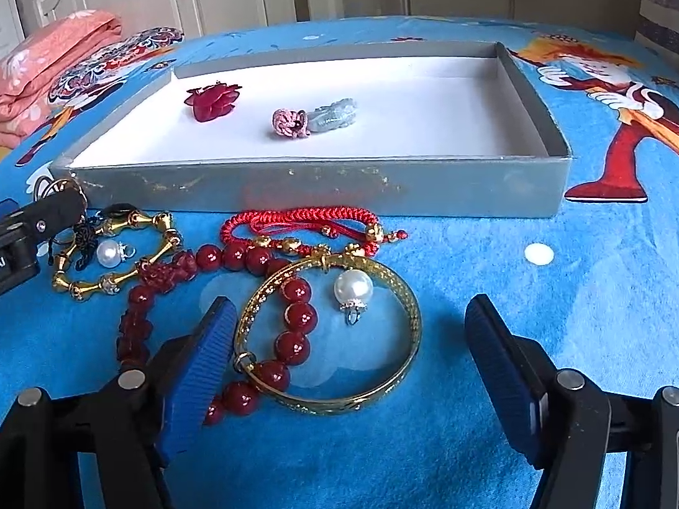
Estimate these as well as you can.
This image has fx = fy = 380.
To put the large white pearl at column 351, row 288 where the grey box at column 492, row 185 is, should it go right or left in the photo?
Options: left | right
right
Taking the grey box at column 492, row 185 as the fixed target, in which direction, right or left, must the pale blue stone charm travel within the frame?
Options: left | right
right
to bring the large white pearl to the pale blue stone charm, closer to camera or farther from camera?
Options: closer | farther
farther
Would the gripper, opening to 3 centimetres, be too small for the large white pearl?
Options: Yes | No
No
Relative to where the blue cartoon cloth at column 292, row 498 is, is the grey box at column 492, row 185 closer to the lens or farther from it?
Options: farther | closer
farther
